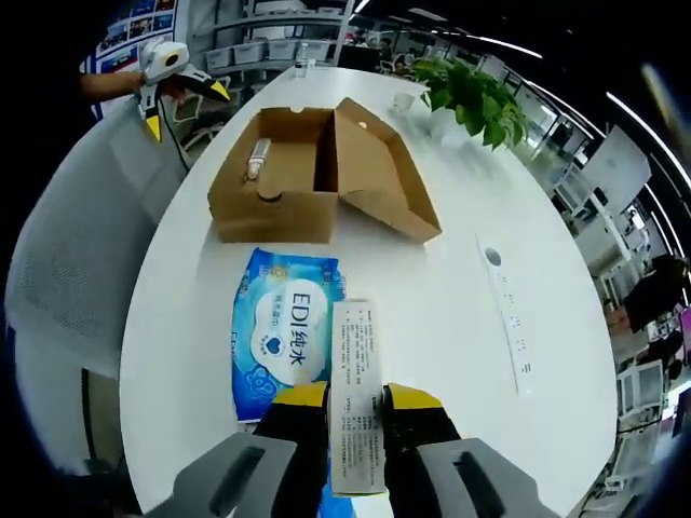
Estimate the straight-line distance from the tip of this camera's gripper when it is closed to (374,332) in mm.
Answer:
23

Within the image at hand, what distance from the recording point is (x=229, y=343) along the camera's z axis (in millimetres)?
220

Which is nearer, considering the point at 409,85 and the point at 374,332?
the point at 374,332

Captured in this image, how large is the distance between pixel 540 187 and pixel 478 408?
3.253ft

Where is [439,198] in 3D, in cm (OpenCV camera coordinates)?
(17.1, -16.3, 42.7)

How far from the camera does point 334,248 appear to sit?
311 millimetres

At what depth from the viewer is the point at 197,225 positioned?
11.11 inches

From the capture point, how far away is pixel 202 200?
30.7 cm

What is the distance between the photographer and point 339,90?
0.711 metres

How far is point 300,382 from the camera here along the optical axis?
192mm

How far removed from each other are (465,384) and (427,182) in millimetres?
395

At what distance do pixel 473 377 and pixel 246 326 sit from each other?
286 mm

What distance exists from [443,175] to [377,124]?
0.642 ft

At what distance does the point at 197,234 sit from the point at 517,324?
0.535 meters

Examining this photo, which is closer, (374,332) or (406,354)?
(374,332)

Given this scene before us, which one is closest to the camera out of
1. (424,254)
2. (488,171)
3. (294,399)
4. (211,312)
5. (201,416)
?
(294,399)

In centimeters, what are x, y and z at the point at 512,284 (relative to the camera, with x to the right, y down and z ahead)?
(29.3, 1.3, 35.8)

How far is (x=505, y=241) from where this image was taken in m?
0.417

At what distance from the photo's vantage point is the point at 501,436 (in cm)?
21.8

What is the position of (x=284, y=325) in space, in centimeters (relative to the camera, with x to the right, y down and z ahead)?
(-7.1, 4.7, 21.4)

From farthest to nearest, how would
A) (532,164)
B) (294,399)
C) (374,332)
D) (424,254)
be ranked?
(532,164)
(424,254)
(374,332)
(294,399)

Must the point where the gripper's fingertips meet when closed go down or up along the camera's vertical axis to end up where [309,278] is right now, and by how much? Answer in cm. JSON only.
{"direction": "up", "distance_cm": 5.4}

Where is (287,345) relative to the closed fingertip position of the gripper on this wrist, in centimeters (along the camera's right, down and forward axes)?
(-7.7, 1.0, 7.7)

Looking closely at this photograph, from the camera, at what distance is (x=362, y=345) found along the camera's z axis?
12.3cm

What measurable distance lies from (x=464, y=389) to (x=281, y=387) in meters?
0.224

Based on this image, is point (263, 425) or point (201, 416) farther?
point (201, 416)

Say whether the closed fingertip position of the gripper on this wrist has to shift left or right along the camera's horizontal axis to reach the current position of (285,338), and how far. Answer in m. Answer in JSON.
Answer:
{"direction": "left", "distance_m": 0.079}
